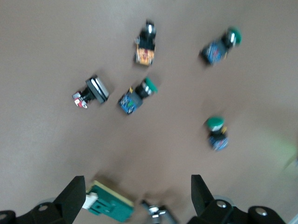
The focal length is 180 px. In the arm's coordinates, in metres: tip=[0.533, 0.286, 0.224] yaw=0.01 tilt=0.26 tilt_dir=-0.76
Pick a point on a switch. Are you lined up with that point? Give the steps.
Switch: pixel (109, 205)
Going straight down, the gripper lands at: (123, 110)
Gap right in the picture ≈ -0.045 m
Gap up in the picture ≈ -0.208 m
Picture right, in the arm's axes = (cos(yaw), sin(yaw)) = (cos(0.01), sin(0.01)) = (1.000, 0.010)
Picture up, in the arm's axes = (-sin(yaw), cos(yaw)) = (-0.010, 1.000)
Move = gap right * picture right + gap up * picture up = -0.045 * (1.000, 0.010) + (-0.208) * (-0.010, 1.000) = (-0.043, -0.208) m
Goal = tip + move = (0.533, 0.286) + (-0.043, -0.208) = (0.490, 0.078) m
Length of the move = sqrt((-0.043)^2 + (-0.208)^2) = 0.212 m
Lined up (within 0.02 m)? 0.212 >= 0.02, so no
